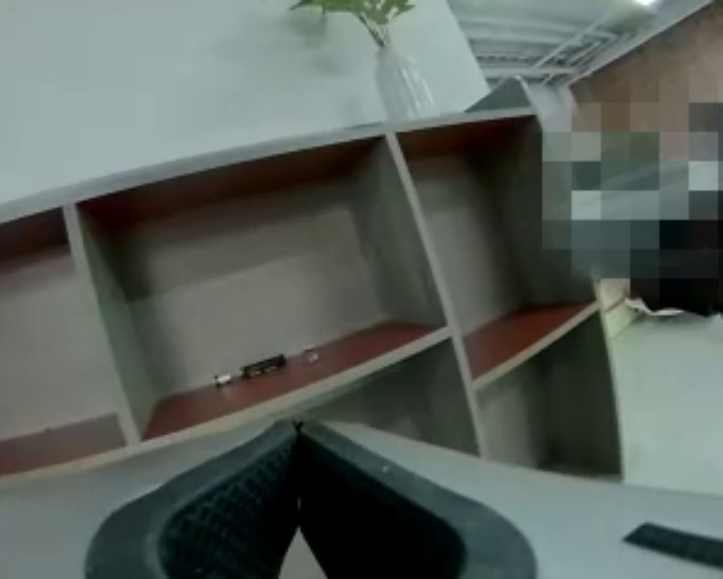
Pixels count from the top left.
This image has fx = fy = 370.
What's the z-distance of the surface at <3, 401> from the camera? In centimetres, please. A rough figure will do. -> 30 centimetres.
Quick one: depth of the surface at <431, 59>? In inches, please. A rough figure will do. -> 23 inches.
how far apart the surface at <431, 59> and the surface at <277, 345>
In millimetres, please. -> 547 millimetres.
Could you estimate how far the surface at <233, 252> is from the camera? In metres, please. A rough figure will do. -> 0.43 metres.
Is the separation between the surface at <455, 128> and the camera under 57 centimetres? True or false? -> True.
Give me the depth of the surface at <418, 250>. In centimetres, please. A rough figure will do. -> 39 centimetres.
